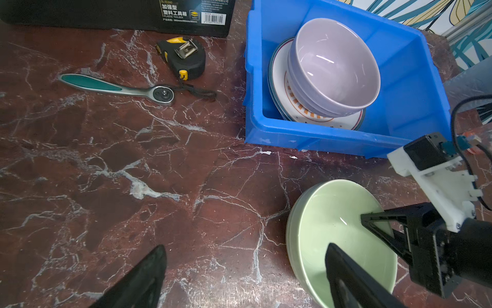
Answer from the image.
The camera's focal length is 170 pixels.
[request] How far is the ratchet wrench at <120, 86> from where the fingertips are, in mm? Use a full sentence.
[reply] From the end effector fingertips to the ratchet wrench at <120, 86> it is 289 millimetres.
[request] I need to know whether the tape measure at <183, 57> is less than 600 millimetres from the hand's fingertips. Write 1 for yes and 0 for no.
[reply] 1
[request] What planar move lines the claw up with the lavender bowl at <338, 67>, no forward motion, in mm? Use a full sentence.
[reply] The end effector points straight at the lavender bowl at <338, 67> after shifting 176 millimetres to the right and 78 millimetres up.
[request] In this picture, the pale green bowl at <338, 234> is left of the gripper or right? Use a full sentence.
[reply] Horizontally, the pale green bowl at <338, 234> is offset from the gripper to the right.
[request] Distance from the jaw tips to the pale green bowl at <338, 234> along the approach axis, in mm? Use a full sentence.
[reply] Along the gripper's pointing direction, the pale green bowl at <338, 234> lies ahead of the fingertips by 134 millimetres.
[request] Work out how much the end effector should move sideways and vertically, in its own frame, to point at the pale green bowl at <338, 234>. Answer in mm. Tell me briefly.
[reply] Shift 155 millimetres to the right and 150 millimetres down.
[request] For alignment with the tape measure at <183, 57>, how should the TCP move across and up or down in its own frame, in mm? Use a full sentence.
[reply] The gripper should go 95 millimetres to the left and 93 millimetres up.
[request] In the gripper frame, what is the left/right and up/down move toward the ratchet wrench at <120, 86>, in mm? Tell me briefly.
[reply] You'd move 186 millimetres to the left and 55 millimetres up.
